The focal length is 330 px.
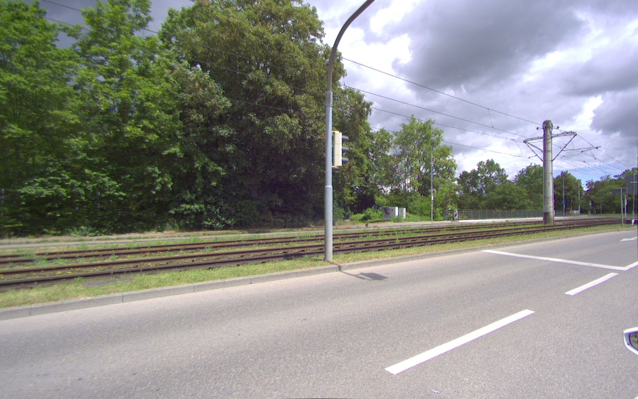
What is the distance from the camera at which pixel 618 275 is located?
689 centimetres

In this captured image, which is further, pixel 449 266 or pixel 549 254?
pixel 549 254

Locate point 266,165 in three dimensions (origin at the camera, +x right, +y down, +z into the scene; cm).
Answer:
(-374, -236, 2216)

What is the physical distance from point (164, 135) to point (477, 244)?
18.5 metres

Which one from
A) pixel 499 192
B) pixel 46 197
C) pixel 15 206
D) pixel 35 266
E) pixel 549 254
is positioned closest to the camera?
pixel 35 266

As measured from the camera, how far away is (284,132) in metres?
18.4

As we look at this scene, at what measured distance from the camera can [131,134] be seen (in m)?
16.8

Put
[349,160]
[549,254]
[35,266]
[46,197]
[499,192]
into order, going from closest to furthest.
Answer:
1. [35,266]
2. [549,254]
3. [46,197]
4. [349,160]
5. [499,192]

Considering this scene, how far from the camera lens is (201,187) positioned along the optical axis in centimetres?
2033

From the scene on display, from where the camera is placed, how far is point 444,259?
27.7 ft

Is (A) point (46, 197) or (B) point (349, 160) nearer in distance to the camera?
(A) point (46, 197)

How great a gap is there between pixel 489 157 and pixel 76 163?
226 feet

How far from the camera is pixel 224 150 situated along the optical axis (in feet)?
68.1

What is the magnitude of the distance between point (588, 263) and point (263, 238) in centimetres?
1024

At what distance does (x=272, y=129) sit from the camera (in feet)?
59.2

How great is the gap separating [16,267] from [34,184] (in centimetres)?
1115

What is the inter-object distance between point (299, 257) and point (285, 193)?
16573mm

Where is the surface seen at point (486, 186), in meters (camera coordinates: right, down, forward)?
(32.81, -2.88, 65.00)

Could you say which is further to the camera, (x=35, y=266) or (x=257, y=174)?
(x=257, y=174)

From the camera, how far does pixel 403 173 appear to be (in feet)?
129

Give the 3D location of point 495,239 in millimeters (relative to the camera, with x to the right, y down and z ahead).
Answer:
(6520, 1373, 12262)

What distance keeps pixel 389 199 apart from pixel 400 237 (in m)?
26.7

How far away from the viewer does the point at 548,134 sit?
27.7 metres
